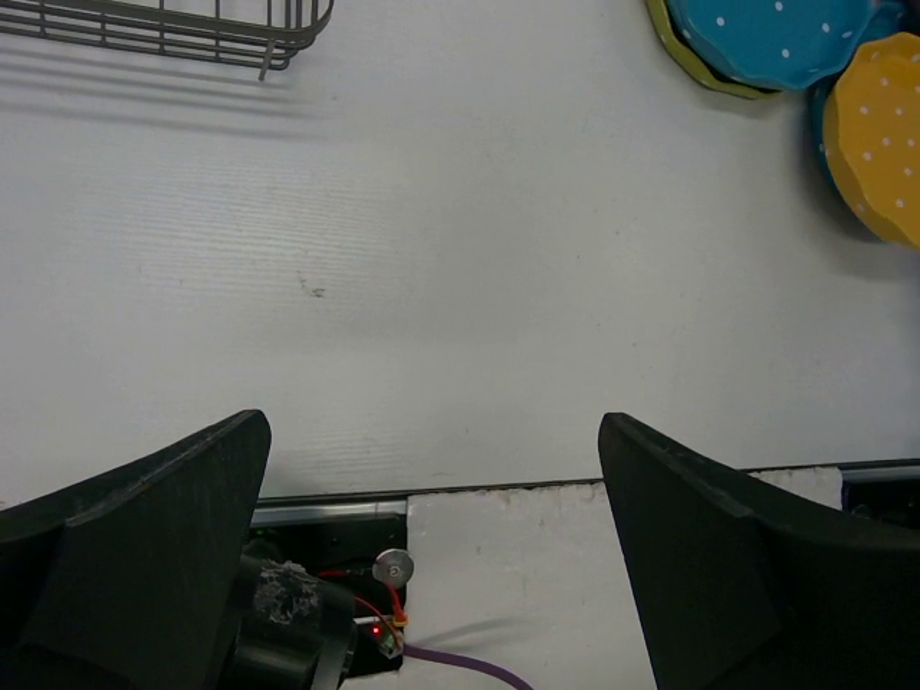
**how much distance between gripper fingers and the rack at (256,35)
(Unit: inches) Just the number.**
8.7

